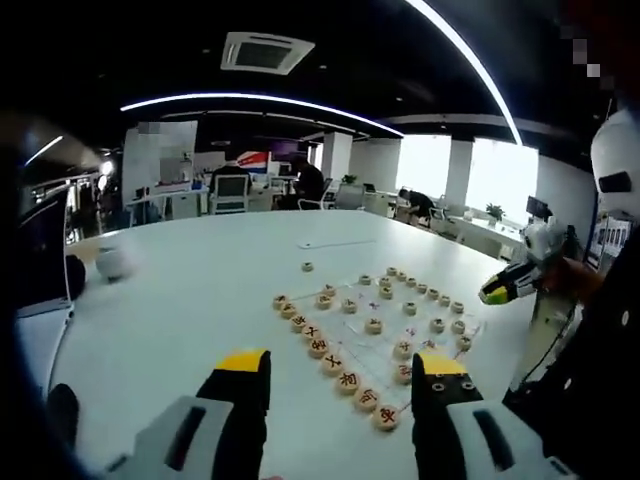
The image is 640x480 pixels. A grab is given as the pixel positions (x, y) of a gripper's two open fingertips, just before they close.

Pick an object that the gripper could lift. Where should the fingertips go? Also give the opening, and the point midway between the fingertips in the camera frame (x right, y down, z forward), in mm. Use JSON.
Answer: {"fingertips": [[423, 321], [449, 331]], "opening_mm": 48, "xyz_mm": [166, 112, 306]}

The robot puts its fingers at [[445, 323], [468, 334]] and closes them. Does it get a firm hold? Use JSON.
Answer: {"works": true}

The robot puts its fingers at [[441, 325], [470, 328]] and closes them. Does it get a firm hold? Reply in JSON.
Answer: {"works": false, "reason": "blocked"}

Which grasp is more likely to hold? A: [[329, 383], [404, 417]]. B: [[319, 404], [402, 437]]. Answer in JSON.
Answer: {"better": "A", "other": "slips"}

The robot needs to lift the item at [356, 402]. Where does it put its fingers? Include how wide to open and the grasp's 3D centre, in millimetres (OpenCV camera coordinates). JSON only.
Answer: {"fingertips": [[349, 414], [383, 389]], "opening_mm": 52, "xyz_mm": [33, 148, 180]}

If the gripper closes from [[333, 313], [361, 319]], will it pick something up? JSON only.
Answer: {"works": false, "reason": "misses"}

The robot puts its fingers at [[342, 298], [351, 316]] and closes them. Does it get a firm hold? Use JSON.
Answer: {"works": true}

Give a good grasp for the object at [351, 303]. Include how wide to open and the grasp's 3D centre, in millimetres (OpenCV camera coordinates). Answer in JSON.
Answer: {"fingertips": [[335, 305], [362, 309]], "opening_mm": 46, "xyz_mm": [22, 81, 344]}

